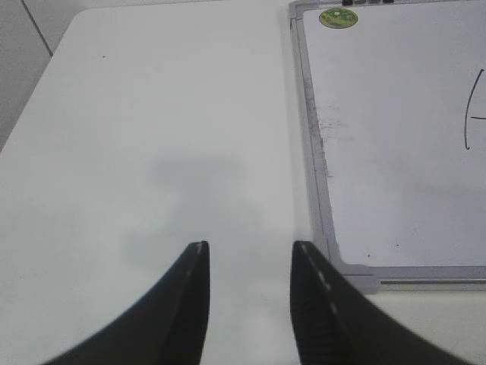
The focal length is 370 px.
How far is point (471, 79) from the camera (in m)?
0.45
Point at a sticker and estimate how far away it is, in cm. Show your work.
Location: (336, 18)
Edge pixels: (319, 18), (358, 18)
Size in the image = 358 - 319 = 39 px
Actual size ≈ 5.6 cm
Distance = focal length · actual size / size in the image = 370 · 5.6 / 39 = 53.1 cm
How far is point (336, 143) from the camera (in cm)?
40.6
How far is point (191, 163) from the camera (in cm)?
41.4
